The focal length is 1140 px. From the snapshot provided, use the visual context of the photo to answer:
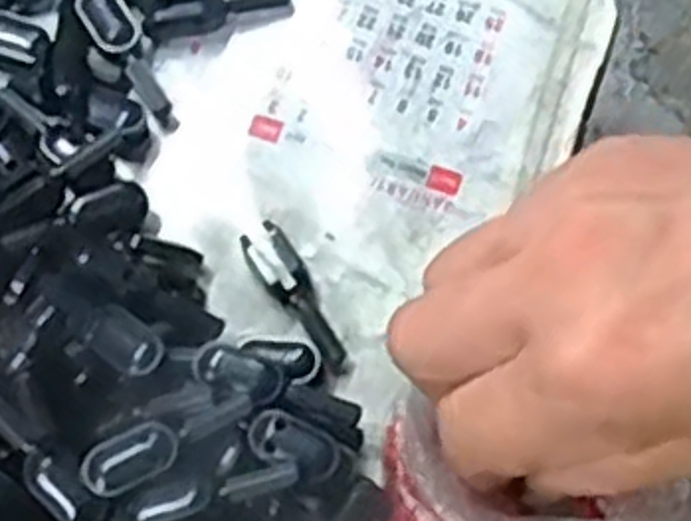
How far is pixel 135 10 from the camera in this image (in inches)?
13.20

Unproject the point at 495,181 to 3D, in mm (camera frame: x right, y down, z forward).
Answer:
(42, -22, 323)

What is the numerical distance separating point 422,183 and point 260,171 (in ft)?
0.152

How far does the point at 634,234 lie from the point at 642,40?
0.411ft

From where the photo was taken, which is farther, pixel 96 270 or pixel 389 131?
pixel 389 131

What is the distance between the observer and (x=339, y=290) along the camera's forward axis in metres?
0.315

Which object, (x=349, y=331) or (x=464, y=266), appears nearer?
(x=464, y=266)

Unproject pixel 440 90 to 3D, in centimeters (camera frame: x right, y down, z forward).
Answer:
(2.7, -4.9, 33.2)

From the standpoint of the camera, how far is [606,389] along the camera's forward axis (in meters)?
0.226

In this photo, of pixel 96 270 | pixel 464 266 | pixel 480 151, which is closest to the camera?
pixel 464 266

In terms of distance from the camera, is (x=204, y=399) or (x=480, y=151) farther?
(x=480, y=151)

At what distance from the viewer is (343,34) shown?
33.8cm

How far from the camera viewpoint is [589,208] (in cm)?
23.9

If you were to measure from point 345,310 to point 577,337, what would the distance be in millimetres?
96

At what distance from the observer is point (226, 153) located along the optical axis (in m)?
0.332

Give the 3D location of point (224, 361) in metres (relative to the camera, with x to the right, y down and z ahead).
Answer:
(-0.030, 0.025, 0.288)

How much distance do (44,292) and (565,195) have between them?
0.138m

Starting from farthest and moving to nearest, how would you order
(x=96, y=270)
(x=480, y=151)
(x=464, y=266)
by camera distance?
(x=480, y=151)
(x=96, y=270)
(x=464, y=266)

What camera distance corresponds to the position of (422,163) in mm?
326

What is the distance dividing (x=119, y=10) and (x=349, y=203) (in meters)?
0.087

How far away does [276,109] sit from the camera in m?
0.333

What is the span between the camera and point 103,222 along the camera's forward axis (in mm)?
307

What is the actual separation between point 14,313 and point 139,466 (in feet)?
0.191
